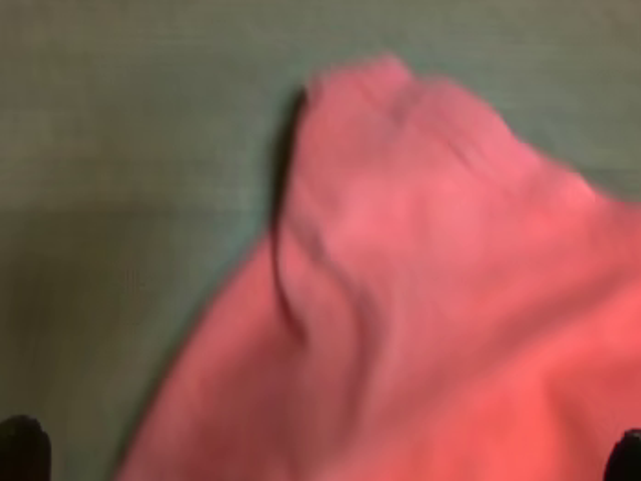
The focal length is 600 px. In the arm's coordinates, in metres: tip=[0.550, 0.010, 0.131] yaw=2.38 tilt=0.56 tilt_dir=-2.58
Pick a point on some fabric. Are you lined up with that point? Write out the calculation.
Fabric: at (434, 349)
Where the gripper would land: (276, 358)
Error right in the image ~ 0.061 m
Error up in the image ~ 0.003 m
Image right, in the arm's axes = (cos(yaw), sin(yaw)) = (cos(2.38), sin(2.38)) = (-0.724, 0.690)
Image up, in the arm's axes = (-sin(yaw), cos(yaw)) = (-0.690, -0.724)
Move = error right * image right + error up * image up = 0.061 * (-0.724, 0.690) + 0.003 * (-0.690, -0.724) = (-0.046, 0.040) m
Goal = tip + move = (0.550, 0.010) + (-0.046, 0.040) = (0.504, 0.050) m
Length of the move = sqrt((-0.046)**2 + 0.040**2) = 0.061 m
Lined up (within 0.02 m)? 0.061 >= 0.02, so no
